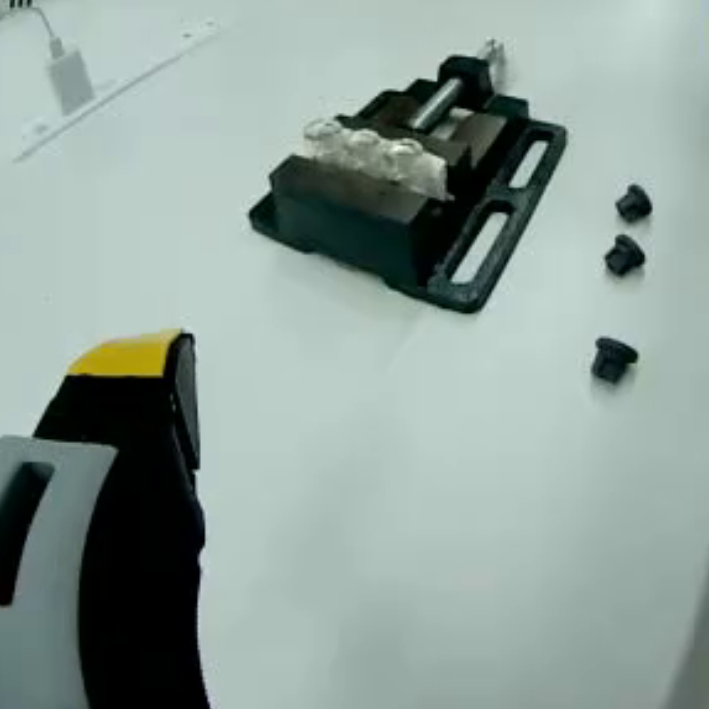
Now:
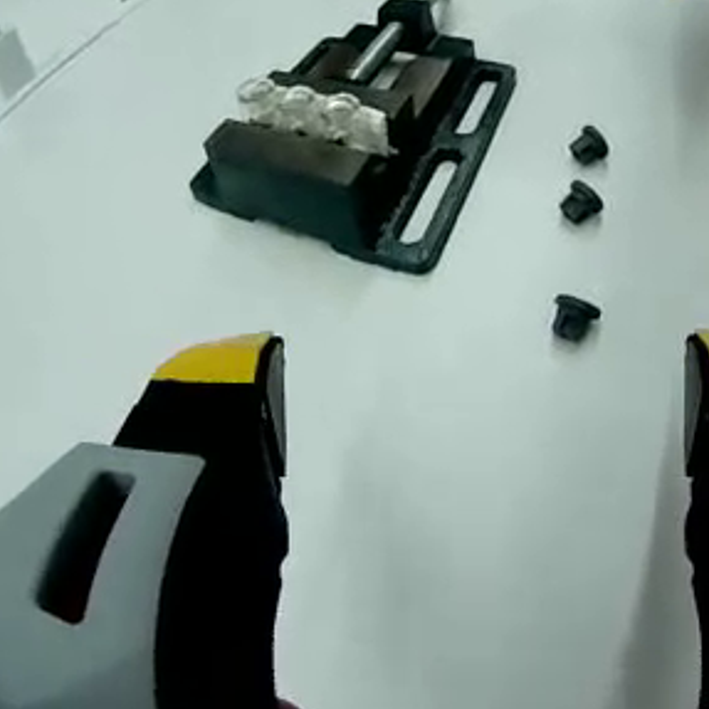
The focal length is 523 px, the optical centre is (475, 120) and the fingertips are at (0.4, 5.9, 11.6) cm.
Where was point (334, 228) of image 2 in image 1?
[389, 264]
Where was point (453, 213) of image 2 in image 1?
[502, 259]
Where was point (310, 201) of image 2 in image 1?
[367, 237]
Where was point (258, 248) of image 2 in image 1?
[312, 278]
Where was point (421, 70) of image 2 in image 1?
[477, 125]
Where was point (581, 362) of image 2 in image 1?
[618, 401]
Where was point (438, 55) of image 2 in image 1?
[494, 113]
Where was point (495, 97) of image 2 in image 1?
[546, 155]
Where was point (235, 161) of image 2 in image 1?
[297, 195]
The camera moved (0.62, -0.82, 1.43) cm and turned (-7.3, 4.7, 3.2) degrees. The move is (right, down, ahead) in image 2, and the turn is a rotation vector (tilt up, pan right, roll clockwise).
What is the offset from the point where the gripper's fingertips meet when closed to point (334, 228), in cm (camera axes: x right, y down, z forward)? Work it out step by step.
Same point in image 1: (389, 264)
Lens distortion: small
Corrected for the turn = (389, 264) rotated by (7.3, -4.7, -3.2) degrees = (353, 202)
Parallax in y = 202 - 228 = -26 px
Pixels from centre = 202 - 120 = 82 px
Depth = (focal length · move down - pixels from centre · move ahead) / parallax = (523 · (-0.82) - 82 · 1.43) / (-26) = (-428.86 - 117.26) / (-26) = -546.12 / (-26) = 21.0 cm
Right of the camera ≈ -5.9 cm
Down from the camera ≈ 4.5 cm
From the fingertips = (right, down, depth) - fingertips = (-5.9, 4.5, 21.0) - (0.4, 5.9, 11.6) = (-6.3, -1.4, 9.4) cm
Between the fingers? no
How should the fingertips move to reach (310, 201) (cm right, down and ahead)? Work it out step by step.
Same point in image 1: (367, 237)
Lens distortion: small
Corrected for the turn = (367, 237) rotated by (7.3, -4.7, -3.2) degrees = (329, 177)
Parallax in y = 177 - 201 = -24 px
Pixels from centre = 177 - 120 = 57 px
Depth = (focal length · move down - pixels from centre · move ahead) / parallax = (523 · (-0.82) - 57 · 1.43) / (-24) = (-428.86 - 81.51) / (-24) = -510.37 / (-24) = 21.3 cm
Right of the camera ≈ -7.0 cm
Down from the camera ≈ 3.4 cm
From the fingertips = (right, down, depth) - fingertips = (-7.0, 3.4, 21.3) - (0.4, 5.9, 11.6) = (-7.4, -2.5, 9.7) cm
Between the fingers? no
